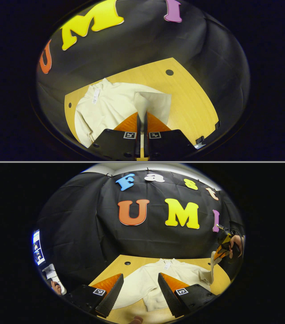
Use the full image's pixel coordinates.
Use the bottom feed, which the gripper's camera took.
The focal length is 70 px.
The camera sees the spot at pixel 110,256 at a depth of 0.78 m.
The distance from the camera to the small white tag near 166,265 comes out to 0.52 m.
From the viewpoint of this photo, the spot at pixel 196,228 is 0.49 m away.
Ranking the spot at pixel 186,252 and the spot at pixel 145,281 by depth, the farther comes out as the spot at pixel 186,252.
